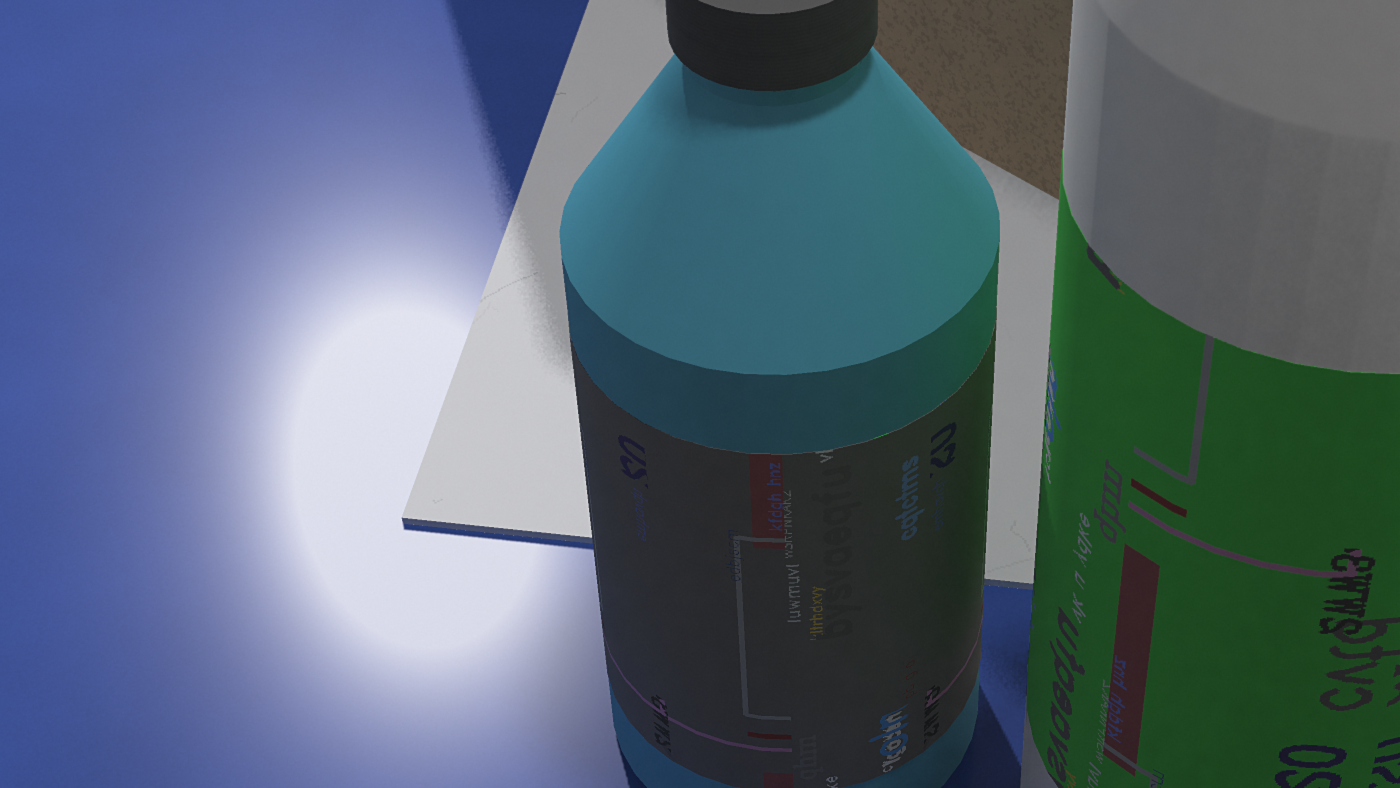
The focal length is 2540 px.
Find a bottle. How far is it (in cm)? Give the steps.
Location: (785, 407)
Opposite edges: (576, 393), (992, 393)
Size in the image = 992 - 576 = 416 px
Real size ≈ 6.4 cm
Depth = focal length * real size / size in the image = 2540 * 6.4 / 416 = 39.1 cm
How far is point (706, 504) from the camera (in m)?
0.39
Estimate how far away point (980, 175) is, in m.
0.39
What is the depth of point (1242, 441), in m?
0.32
